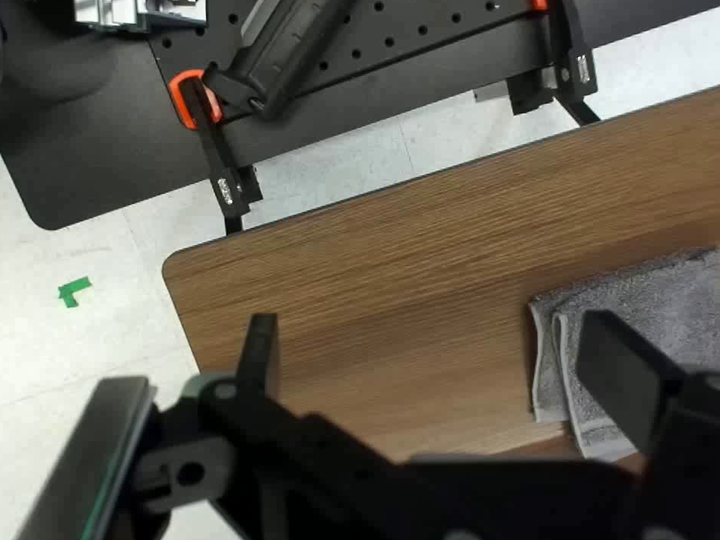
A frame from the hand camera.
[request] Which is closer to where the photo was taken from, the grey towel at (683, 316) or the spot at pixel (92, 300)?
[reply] Going with the grey towel at (683, 316).
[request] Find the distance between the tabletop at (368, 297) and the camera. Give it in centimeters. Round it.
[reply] 53 cm from the camera.
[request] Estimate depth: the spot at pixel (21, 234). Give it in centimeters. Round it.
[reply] Roughly 116 cm.
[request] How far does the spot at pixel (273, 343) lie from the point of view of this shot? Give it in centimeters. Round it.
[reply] Estimated at 14 cm.
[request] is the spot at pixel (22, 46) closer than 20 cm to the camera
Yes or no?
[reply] No.
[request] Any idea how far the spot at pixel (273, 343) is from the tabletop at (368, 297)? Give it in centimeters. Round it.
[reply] Close to 39 cm.
